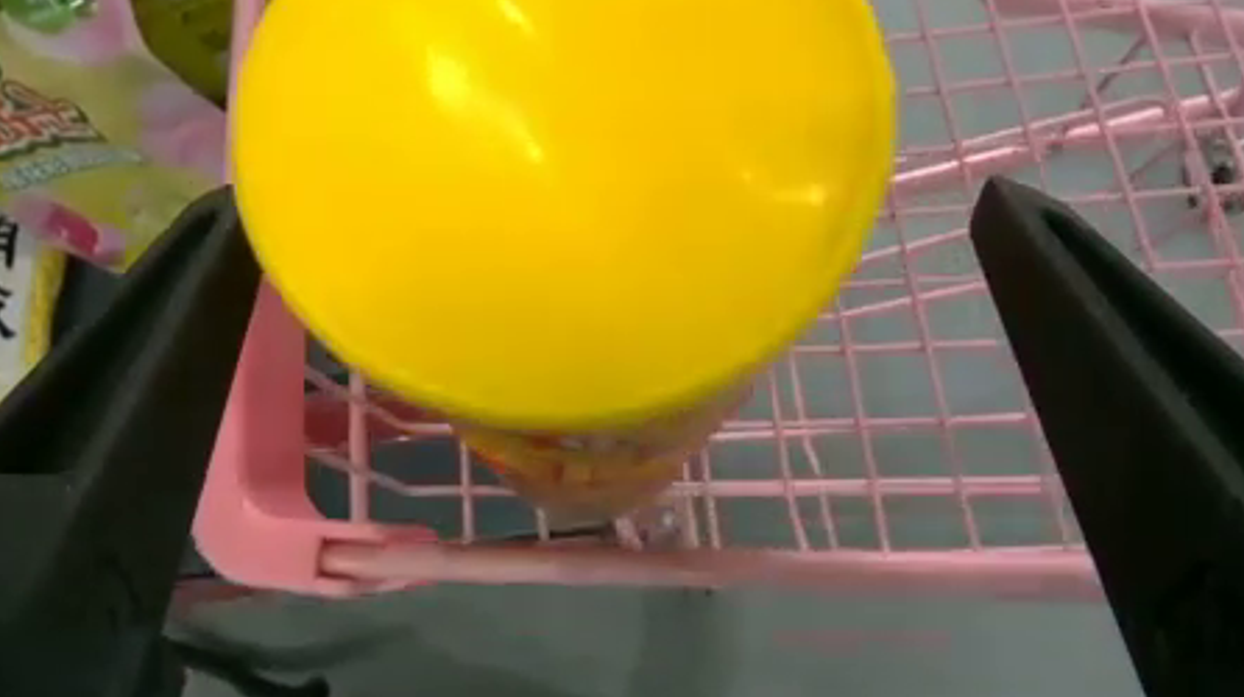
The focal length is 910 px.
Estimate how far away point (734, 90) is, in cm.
8.6
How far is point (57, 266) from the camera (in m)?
0.458
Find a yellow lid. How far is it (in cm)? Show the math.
Pixel: (564, 90)
Edges: (271, 4), (854, 259)
Span in the image = sqrt((854 - 271)**2 + (259 - 4)**2) = 636 px
Physical span ~ 6.5 cm
Depth = focal length * physical span / span in the image = 910 * 6.5 / 636 = 9.3 cm
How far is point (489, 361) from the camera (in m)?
0.079
